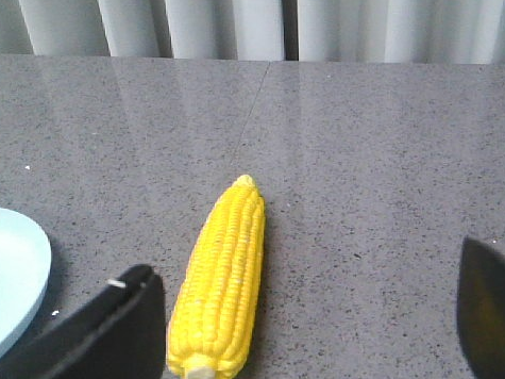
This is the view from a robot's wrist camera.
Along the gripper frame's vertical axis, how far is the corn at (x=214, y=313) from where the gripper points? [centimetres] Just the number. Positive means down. 11
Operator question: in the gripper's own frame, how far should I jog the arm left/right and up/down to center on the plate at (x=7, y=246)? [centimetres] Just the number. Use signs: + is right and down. [-23, 13]
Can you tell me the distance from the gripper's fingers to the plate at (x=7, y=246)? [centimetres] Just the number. 36
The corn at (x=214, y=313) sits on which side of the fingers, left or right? left
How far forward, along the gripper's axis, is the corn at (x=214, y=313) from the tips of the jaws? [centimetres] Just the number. 14
